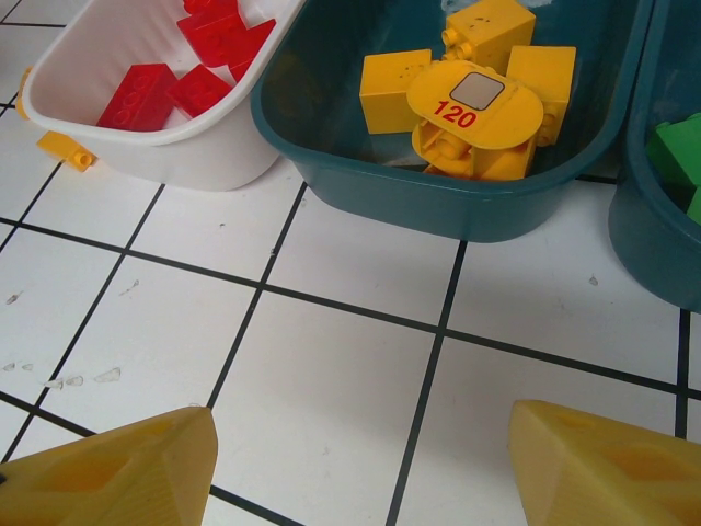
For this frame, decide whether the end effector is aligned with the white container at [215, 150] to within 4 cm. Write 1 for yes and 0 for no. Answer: 0
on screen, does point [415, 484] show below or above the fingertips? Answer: Point [415, 484] appears below the fingertips in the photo.
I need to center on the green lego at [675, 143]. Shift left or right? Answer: Right, that's it.
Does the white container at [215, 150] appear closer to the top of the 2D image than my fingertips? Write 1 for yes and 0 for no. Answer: 1.
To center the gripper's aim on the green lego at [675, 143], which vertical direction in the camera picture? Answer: The gripper should go up.
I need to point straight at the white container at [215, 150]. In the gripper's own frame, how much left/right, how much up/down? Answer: It's 7.3 cm to the left and 2.7 cm up.
